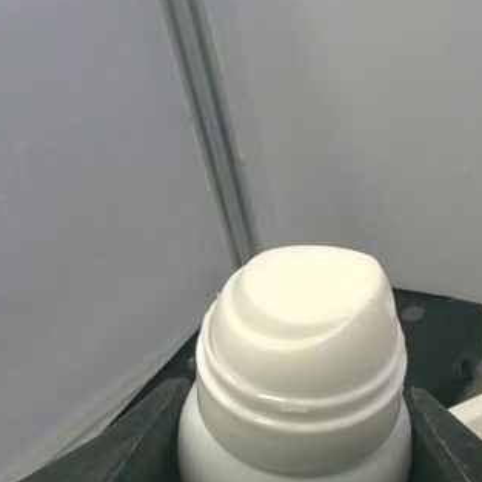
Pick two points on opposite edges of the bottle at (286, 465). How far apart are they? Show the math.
Physical size ≈ 3.9 cm
Edges: (180, 465), (408, 465)
Apparent size = 408 - 180 = 228 px
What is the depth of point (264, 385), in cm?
9.9
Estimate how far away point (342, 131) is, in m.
0.61
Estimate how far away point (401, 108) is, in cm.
55.1
